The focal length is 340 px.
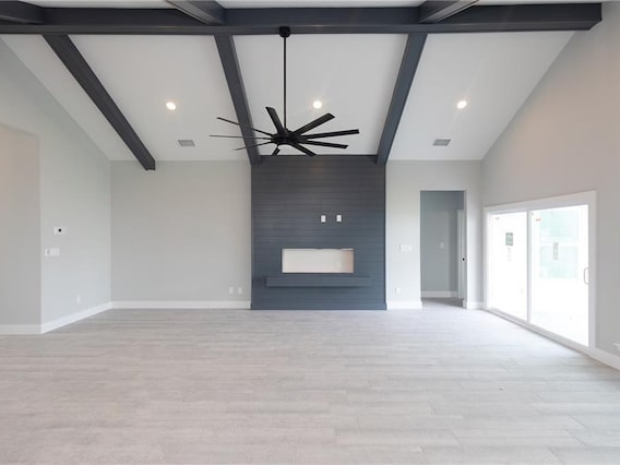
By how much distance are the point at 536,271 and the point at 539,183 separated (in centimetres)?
137

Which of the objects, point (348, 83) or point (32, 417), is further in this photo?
point (348, 83)

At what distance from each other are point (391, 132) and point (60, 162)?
5.65 m

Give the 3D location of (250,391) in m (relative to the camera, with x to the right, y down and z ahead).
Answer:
(-0.58, 1.55, 3.36)

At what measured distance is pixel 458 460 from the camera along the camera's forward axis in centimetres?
240

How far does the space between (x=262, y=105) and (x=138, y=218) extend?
3.61m

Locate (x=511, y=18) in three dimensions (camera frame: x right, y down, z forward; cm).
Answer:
(246, -262, 423)

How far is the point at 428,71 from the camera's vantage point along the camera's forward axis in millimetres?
5145

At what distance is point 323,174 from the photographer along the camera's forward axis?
6993 mm

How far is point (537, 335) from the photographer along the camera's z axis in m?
5.22

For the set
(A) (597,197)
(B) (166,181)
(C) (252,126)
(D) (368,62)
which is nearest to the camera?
(A) (597,197)

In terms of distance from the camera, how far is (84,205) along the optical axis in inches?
248

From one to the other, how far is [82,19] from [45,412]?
4403 millimetres

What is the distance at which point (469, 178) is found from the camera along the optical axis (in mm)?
7142

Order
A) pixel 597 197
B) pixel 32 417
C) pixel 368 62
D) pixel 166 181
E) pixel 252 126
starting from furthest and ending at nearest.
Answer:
pixel 166 181, pixel 252 126, pixel 368 62, pixel 597 197, pixel 32 417

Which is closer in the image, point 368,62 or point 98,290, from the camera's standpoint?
point 368,62

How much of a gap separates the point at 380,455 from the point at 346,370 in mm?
1424

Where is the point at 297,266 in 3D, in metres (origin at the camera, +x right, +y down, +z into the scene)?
(-0.26, 0.71, 7.11)

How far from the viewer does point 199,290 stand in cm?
708

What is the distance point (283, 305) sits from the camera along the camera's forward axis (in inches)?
271

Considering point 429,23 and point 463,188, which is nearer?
point 429,23

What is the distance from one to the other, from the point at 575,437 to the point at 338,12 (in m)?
4.91

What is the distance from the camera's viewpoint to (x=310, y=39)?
466 centimetres
